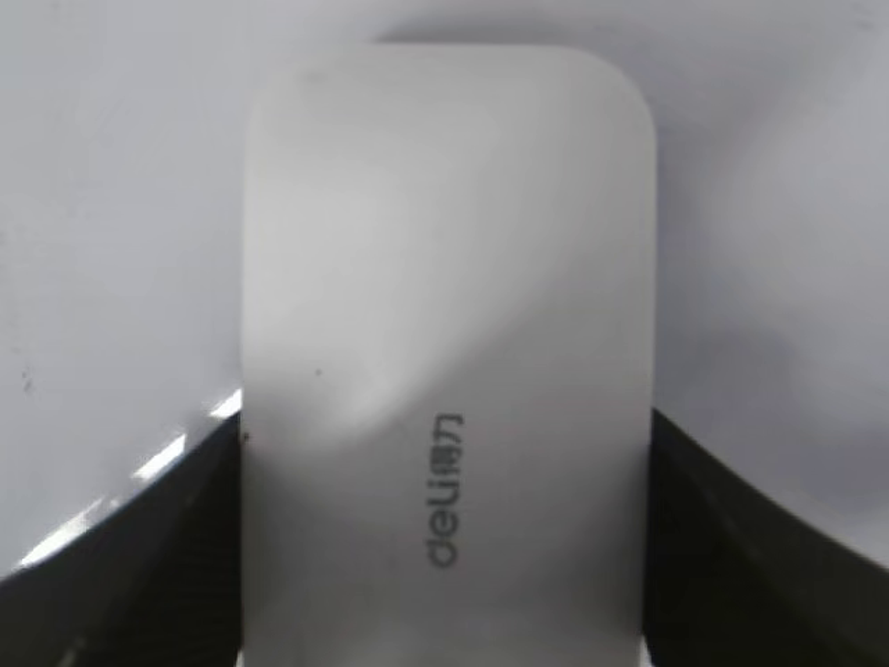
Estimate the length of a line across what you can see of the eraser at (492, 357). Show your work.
Real size ≈ 6.2 cm
Opposite edges: (243, 354), (653, 360)
Size in pixels = √((653 − 243)² + (360 − 354)²) = 410 px
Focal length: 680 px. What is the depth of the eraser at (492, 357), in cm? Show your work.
Distance = focal length × real size ÷ size in pixels = 680 × 6.2 ÷ 410 = 10.3 cm
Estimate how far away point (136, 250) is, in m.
0.144
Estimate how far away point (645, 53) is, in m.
0.138
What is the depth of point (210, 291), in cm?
14.5
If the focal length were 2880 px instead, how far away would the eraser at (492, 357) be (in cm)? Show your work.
Distance = focal length × real size ÷ size in pixels = 2880 × 6.2 ÷ 410 = 43.6 cm
